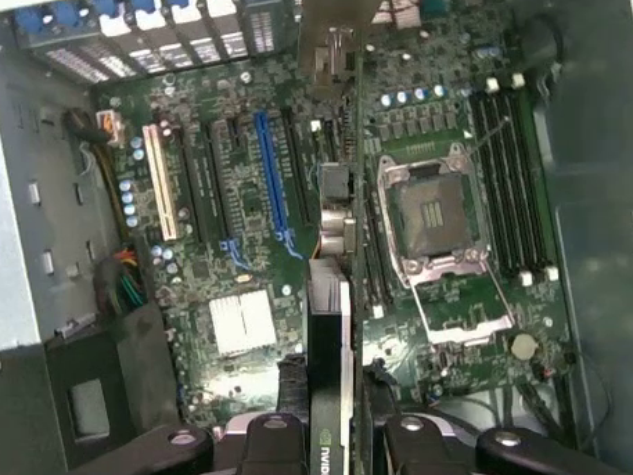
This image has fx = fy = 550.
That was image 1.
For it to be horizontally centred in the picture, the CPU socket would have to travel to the left.
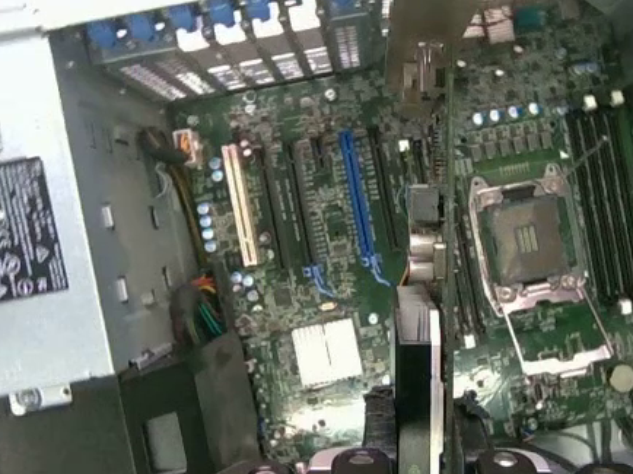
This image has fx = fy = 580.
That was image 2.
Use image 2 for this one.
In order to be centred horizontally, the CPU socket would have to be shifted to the left.
